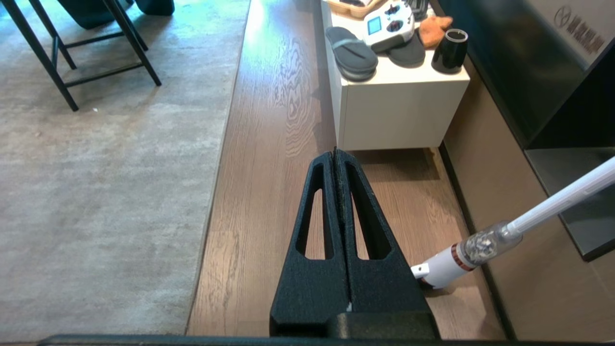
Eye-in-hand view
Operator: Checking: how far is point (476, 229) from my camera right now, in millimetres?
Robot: 984
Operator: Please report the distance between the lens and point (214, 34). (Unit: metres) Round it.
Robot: 1.86
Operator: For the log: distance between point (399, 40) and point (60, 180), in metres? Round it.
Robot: 1.37
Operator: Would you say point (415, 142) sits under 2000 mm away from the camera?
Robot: Yep.
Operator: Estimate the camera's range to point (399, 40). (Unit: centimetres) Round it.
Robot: 95
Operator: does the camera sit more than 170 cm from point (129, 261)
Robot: Nope.
